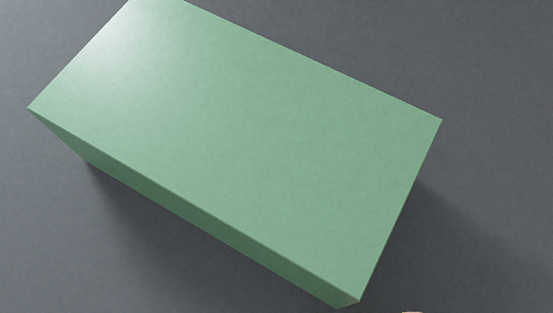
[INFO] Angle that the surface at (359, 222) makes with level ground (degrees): 0 degrees
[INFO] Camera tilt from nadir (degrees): 24 degrees
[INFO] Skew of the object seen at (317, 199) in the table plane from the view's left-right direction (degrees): 30 degrees
